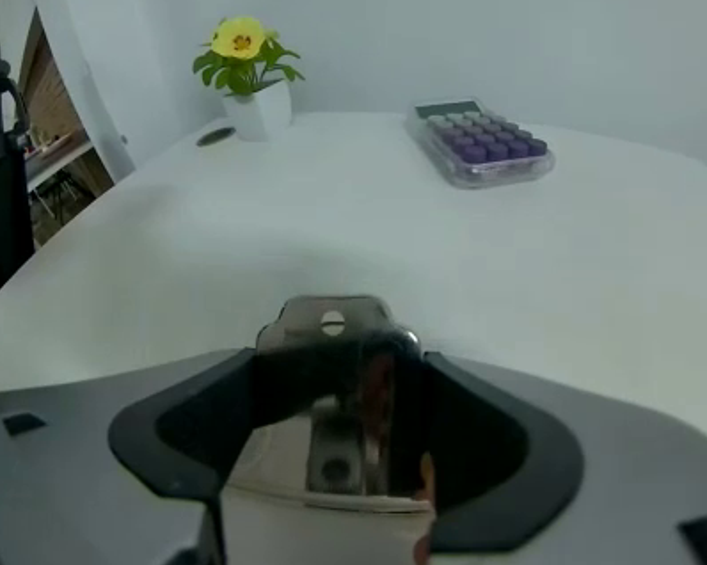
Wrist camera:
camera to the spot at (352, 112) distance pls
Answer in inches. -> 13.1
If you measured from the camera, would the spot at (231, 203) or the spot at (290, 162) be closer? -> spot at (231, 203)
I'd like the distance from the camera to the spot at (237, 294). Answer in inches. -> 6.4
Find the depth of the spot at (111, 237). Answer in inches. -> 8.7
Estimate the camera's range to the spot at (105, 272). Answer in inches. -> 7.4
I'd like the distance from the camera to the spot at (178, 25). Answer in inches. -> 15.0
